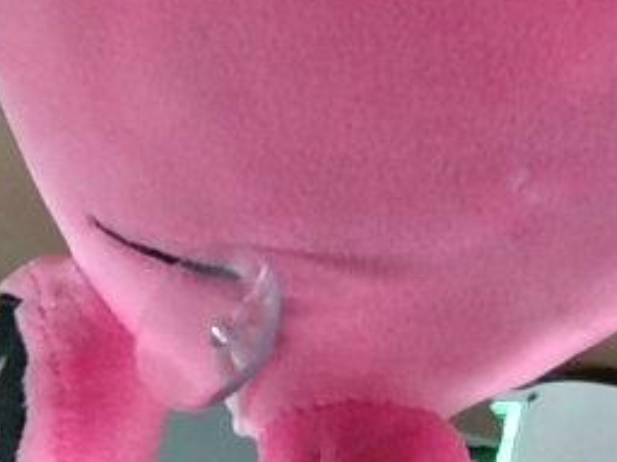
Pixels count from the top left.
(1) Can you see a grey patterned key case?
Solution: no
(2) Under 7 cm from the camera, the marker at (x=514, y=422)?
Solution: I'd need a view that shows the marker, and this one doesn't.
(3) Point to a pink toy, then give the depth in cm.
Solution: (x=439, y=49), 13.7 cm
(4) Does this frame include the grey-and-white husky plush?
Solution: no
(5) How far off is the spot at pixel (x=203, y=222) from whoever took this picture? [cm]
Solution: 15.3 cm
